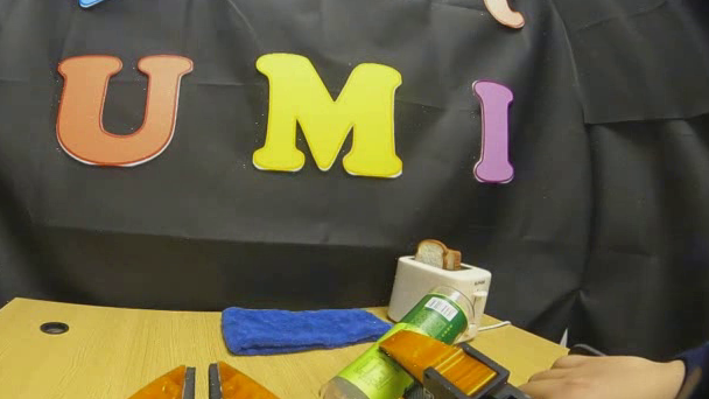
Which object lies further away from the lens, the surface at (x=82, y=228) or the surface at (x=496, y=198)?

The surface at (x=496, y=198) is further.

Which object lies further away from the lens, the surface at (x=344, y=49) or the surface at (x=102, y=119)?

The surface at (x=344, y=49) is further.

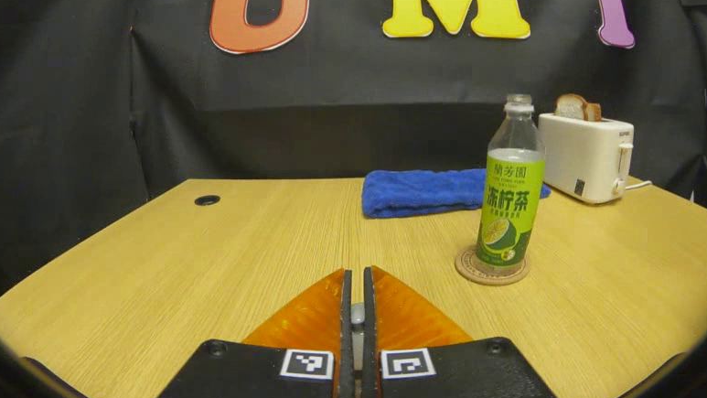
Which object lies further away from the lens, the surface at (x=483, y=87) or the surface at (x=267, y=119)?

The surface at (x=267, y=119) is further.

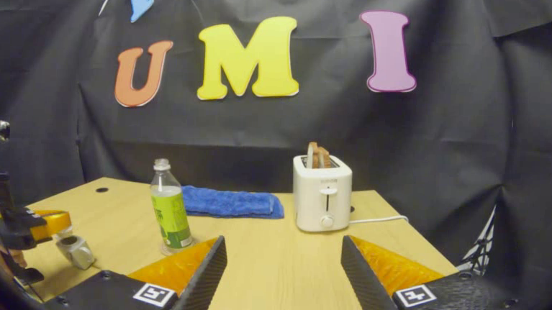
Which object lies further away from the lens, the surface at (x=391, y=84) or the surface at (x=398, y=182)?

The surface at (x=398, y=182) is further.

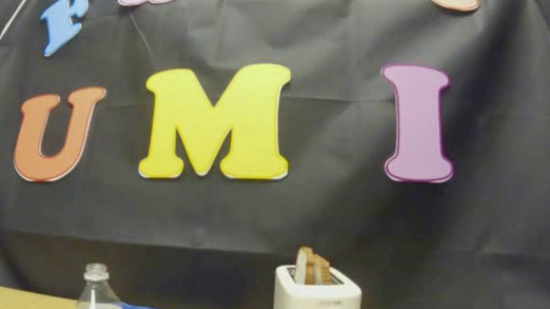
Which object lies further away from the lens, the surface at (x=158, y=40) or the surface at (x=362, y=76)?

The surface at (x=158, y=40) is further.

